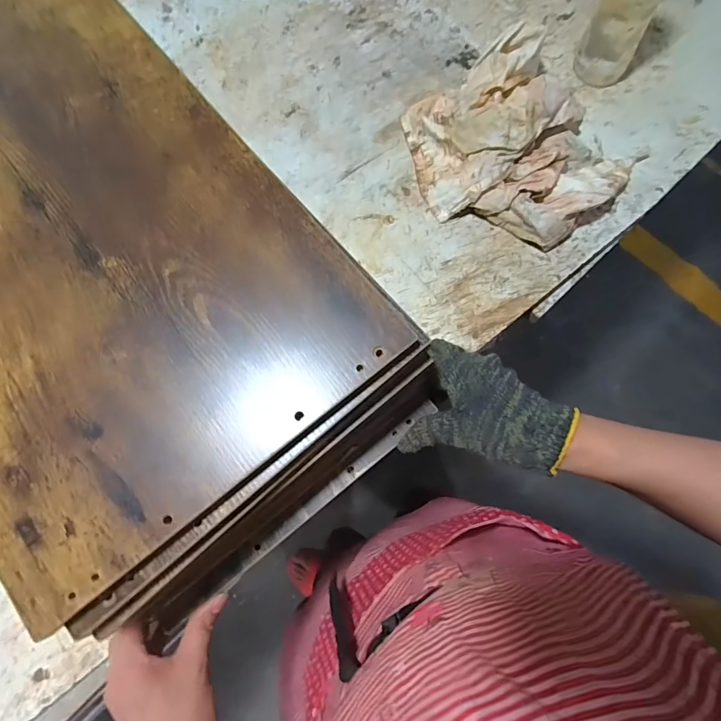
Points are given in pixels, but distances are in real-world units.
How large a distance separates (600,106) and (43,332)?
24.74 inches

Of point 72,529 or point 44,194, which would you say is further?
point 44,194

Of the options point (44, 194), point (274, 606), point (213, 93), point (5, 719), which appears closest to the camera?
point (44, 194)

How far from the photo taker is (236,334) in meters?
0.282

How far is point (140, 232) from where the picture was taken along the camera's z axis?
302 mm

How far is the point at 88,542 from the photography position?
25.1cm

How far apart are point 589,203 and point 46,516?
0.513m

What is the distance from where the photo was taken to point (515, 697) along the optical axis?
7.04 inches

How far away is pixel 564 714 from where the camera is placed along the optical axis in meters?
0.167

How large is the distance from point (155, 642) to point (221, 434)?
204mm

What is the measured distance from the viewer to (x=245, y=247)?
0.300 meters

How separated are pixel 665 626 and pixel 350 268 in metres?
0.245

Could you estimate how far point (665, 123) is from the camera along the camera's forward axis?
20.59 inches

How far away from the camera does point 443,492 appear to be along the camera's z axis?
1.201m

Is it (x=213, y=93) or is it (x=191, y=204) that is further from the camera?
(x=213, y=93)

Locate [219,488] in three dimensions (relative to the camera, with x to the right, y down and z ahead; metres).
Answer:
(-0.083, 0.076, 0.259)

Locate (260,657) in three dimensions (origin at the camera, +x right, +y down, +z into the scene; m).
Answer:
(-0.253, 0.751, 1.111)

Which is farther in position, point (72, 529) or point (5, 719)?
point (5, 719)

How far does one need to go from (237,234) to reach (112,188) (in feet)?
0.324

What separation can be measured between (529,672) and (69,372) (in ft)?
0.978

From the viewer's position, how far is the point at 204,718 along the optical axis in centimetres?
30.0

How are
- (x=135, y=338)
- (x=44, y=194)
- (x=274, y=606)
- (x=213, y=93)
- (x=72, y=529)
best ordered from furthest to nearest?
(x=274, y=606) > (x=213, y=93) > (x=44, y=194) > (x=135, y=338) > (x=72, y=529)

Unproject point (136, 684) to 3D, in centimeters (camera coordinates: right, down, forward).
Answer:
(-15.3, 22.1, 30.0)
